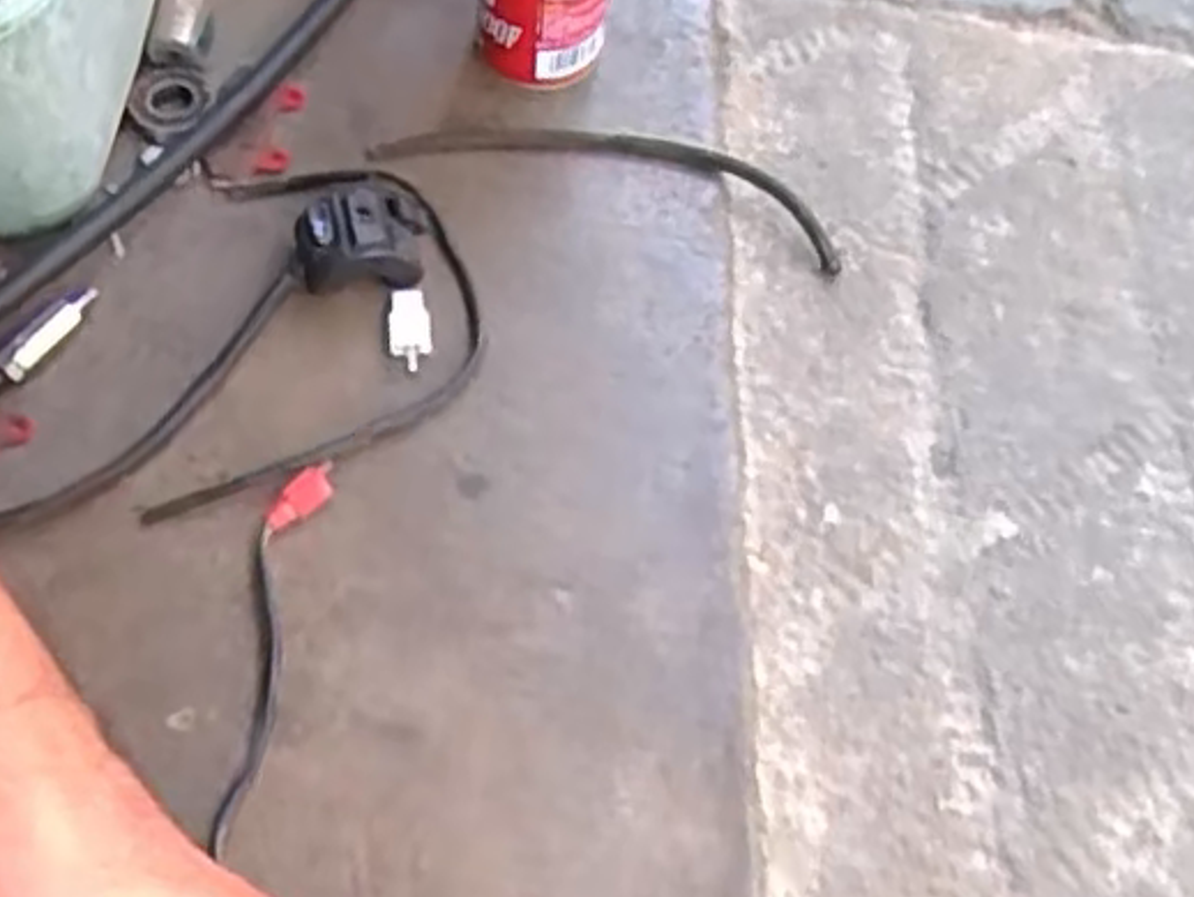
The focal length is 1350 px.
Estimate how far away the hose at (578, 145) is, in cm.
65.5
